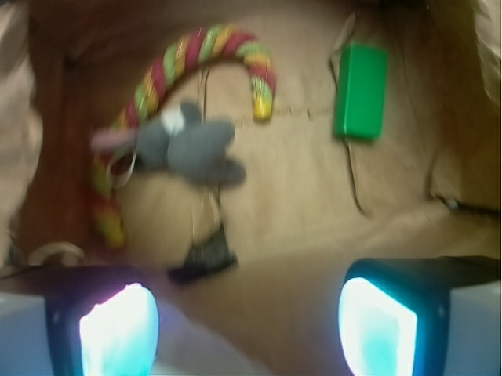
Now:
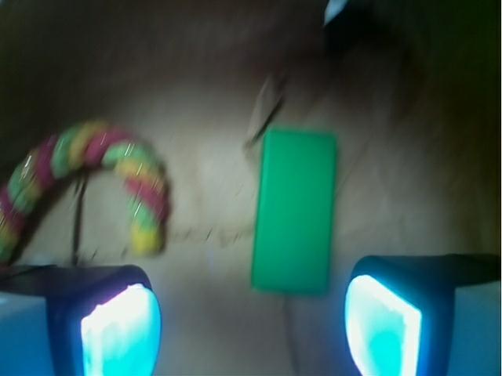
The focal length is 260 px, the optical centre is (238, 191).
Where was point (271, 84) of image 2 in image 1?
[353, 19]
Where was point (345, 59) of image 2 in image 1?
[391, 10]
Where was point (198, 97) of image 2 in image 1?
[296, 20]
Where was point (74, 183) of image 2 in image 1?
[200, 71]
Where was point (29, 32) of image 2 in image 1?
out of view
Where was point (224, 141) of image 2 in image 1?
[313, 51]
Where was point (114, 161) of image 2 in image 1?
[245, 53]
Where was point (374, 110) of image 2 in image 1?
[405, 42]
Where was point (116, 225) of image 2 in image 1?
[234, 102]
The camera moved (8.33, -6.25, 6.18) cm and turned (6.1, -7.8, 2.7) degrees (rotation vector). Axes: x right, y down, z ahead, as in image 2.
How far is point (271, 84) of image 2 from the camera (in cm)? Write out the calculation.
Match in image 1: (353, 19)
Lens distortion: too large to triangulate
Estimated depth ≈ 10.3 cm
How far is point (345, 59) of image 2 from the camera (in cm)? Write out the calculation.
Match in image 1: (391, 10)
Lens distortion: too large to triangulate
Estimated depth ≈ 11.1 cm
